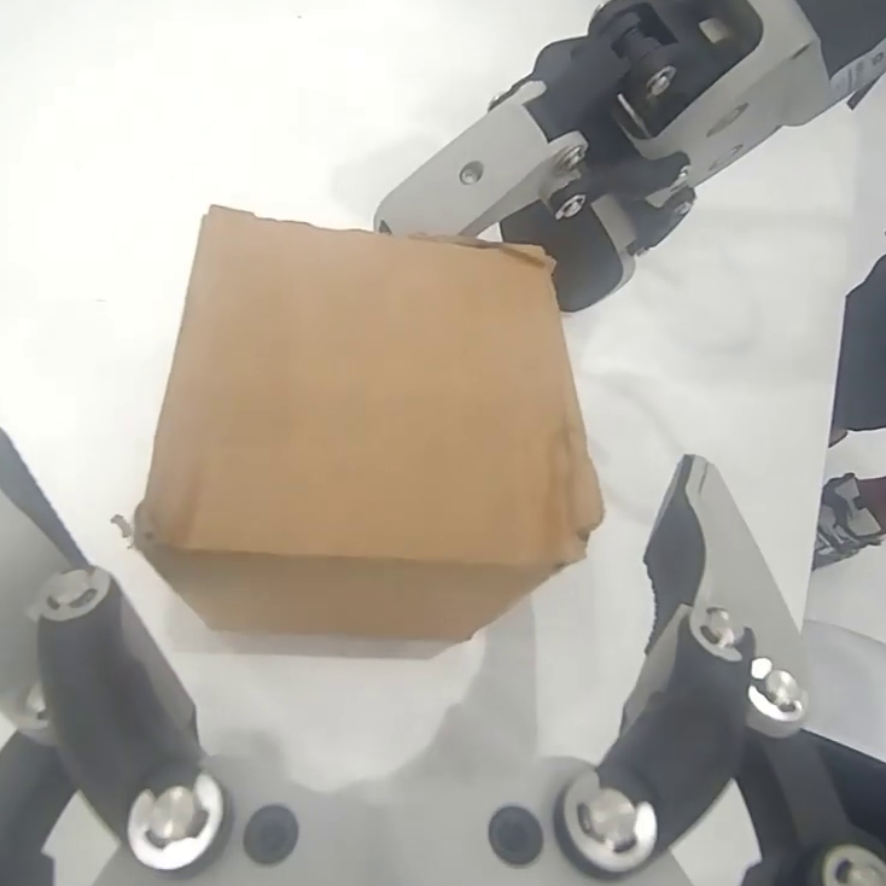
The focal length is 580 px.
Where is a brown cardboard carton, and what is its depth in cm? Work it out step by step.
Location: (372, 459)
Edges: (162, 410), (591, 467)
Size in pixels = sqrt((591 - 162)**2 + (467 - 410)**2) = 433 px
Physical size ~ 8.1 cm
Depth = focal length * physical size / size in pixels = 580 * 8.1 / 433 = 10.8 cm
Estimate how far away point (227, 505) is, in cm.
9.9
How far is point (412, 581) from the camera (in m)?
0.109
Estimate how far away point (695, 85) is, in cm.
13.7
